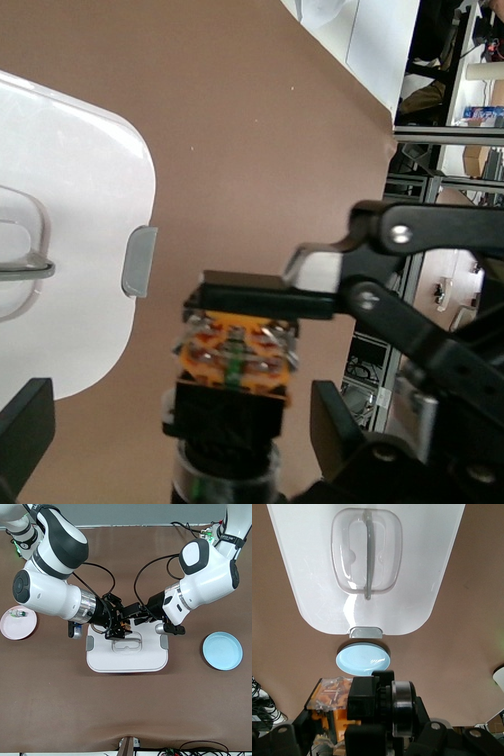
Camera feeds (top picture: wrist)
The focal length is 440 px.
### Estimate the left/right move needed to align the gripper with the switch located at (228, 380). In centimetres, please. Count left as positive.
-1.8

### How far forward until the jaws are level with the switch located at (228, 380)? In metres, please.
0.006

